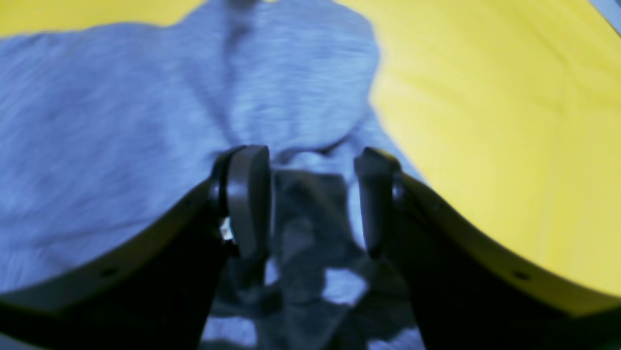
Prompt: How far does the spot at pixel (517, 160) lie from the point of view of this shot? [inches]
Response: 8.1 in.

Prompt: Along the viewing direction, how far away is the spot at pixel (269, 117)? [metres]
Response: 0.148 m.

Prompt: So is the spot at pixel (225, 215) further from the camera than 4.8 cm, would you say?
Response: Yep.

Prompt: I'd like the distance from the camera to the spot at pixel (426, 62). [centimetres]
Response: 19.8 cm.

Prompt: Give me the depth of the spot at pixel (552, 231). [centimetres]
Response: 20.5 cm.

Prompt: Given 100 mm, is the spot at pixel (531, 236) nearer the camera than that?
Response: Nope.

